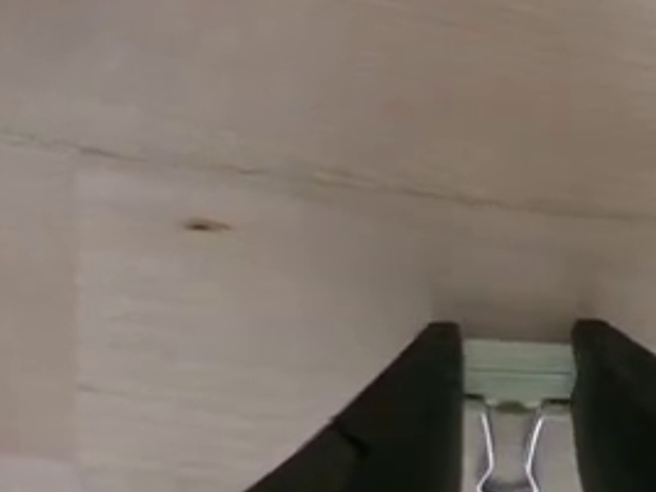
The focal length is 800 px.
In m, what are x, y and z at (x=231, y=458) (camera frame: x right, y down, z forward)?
(-0.013, 0.030, 0.117)

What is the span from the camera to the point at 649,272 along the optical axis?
0.322ft

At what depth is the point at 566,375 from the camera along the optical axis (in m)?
0.082

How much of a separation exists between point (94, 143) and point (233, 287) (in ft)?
0.085

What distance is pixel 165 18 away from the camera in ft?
0.327

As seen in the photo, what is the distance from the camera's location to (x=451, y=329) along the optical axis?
0.099 m

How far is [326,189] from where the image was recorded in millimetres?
103

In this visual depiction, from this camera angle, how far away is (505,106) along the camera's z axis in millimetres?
95

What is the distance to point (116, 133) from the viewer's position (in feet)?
0.345

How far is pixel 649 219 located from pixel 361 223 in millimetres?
37

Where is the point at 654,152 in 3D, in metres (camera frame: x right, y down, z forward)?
(0.040, -0.011, 0.094)

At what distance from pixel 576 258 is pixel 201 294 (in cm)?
5.0

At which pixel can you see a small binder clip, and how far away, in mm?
(515, 370), 105 mm

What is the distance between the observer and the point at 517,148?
97mm
